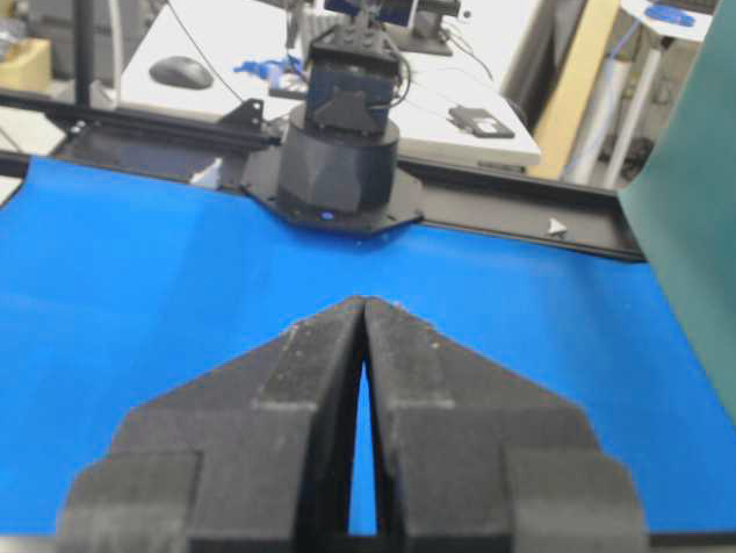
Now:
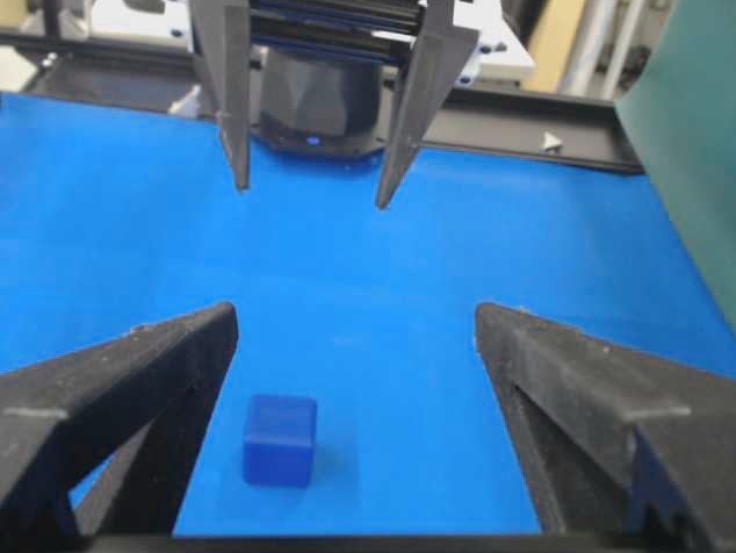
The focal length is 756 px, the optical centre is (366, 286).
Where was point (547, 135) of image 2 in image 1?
[552, 221]
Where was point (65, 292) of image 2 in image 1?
[81, 350]
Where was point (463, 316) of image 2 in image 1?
hidden
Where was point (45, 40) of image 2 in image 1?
[75, 108]
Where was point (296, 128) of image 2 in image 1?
[312, 203]
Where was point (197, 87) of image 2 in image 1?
[219, 160]
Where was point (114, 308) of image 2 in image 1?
[128, 368]
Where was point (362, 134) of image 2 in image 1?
[374, 211]
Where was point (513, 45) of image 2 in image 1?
[520, 133]
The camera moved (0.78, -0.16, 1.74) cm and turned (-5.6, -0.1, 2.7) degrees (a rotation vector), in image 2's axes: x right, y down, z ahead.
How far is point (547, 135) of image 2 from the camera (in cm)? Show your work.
In image 1: (552, 221)
Lens distortion: small
With the camera's turn undone = (552, 221) rotated by (5.6, 0.1, -2.7) degrees = (551, 137)
Parallax in x = 551 - 547 = 4 px, too small to triangulate
Depth ≈ 85.1 cm
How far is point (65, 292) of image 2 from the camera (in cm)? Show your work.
In image 1: (81, 350)
Lens distortion: small
With the camera's turn undone = (81, 350) rotated by (5.6, 0.1, -2.7) degrees = (85, 289)
Parallax in x = 85 - 65 = 20 px
Pixels from centre = 85 - 366 = -281 px
Depth = (focal length · move right - pixels from centre · move ahead) / parallax = (756 · 0.78 - (-281) · 1.74) / 20 = (589.68 - (-488.94)) / 20 = 1078.62 / 20 = 53.9 cm
